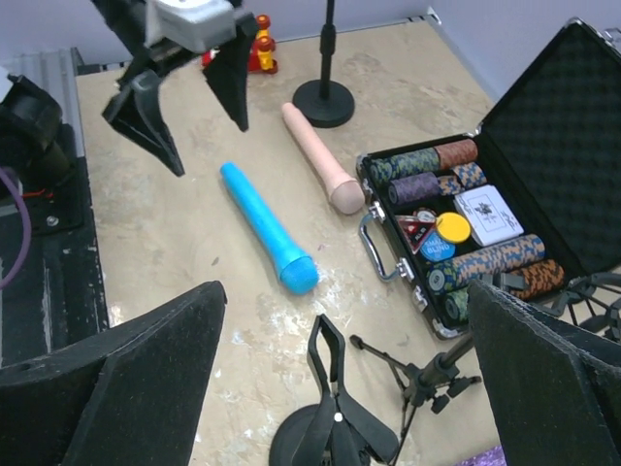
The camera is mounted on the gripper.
depth of the spot at (x=36, y=30): 0.751 m
which farther the spot at (x=327, y=136) or the spot at (x=584, y=83): the spot at (x=327, y=136)
line length the spot at (x=584, y=83) to the spot at (x=380, y=189): 0.306 m
Euclidean distance the spot at (x=36, y=30) to the spot at (x=327, y=136): 0.522 m
